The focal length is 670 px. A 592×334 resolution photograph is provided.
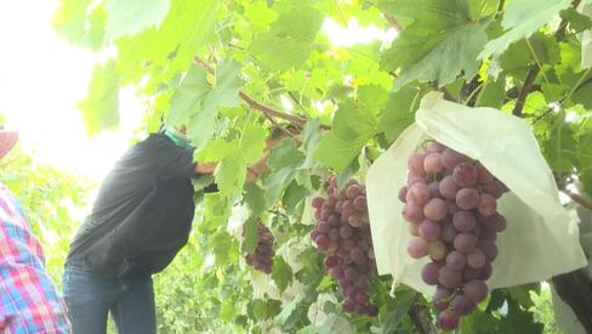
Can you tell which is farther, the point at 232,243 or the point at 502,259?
the point at 232,243

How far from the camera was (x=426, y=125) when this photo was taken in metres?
0.89

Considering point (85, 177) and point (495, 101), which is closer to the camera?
point (495, 101)

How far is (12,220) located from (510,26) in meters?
1.14

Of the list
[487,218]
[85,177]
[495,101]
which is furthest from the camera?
[85,177]

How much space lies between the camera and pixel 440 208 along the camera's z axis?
861 mm

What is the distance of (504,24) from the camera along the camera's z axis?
71 cm

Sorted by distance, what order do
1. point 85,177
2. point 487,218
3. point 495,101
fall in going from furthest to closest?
point 85,177, point 495,101, point 487,218

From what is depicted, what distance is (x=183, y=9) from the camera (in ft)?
2.05

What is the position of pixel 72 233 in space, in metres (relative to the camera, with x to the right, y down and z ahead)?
(-1.85, 0.55, 5.58)

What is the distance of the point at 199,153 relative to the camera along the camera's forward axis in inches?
54.3

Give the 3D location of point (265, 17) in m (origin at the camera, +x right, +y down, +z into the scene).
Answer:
(-0.07, -0.32, 1.41)

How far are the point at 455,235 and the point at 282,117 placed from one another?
2.03 feet

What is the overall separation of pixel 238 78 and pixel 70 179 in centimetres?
468

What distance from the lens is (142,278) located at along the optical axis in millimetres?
3000

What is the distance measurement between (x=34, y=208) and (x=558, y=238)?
4569 mm

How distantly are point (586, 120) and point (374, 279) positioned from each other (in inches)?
28.0

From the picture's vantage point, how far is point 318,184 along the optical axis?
5.51 ft

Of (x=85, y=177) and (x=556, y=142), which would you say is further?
(x=85, y=177)

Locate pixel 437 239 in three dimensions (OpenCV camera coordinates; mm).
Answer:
(188, 97, 881)

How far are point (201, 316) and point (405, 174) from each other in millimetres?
10934

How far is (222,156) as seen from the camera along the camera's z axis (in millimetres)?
1454

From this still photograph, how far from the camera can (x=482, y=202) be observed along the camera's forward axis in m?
0.86
